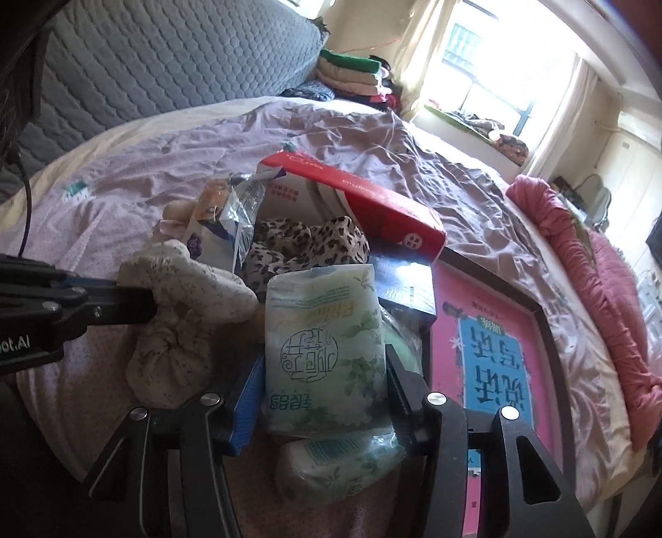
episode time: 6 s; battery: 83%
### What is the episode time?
The episode time is 6 s.

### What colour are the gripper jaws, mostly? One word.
Black

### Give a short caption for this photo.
Gripper over a cluttered bed

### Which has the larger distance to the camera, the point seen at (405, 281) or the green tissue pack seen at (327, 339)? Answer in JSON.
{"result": "point seen at (405, 281)"}

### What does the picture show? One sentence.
Black gripper jaws are in front of a bed holding a pile of items, including tissue packs, scrunchies, boxes and a pink framed piece with writing, with a bright window behind.

